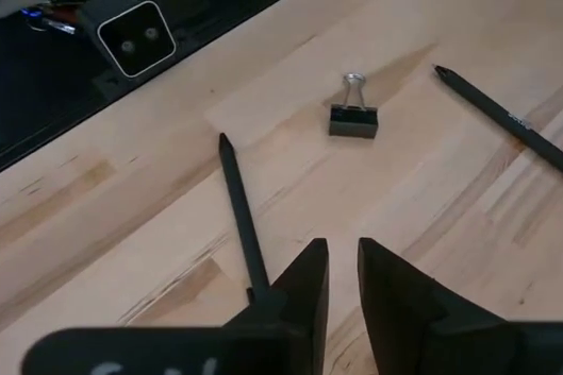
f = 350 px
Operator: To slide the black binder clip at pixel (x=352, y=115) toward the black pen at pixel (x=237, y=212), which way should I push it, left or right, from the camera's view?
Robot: left
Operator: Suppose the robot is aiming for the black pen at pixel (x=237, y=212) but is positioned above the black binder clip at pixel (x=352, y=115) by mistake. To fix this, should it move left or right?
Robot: left
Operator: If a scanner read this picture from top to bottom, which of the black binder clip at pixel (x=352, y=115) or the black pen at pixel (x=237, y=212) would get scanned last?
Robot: the black pen
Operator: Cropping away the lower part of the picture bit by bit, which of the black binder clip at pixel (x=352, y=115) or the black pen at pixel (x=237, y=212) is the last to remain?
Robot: the black binder clip
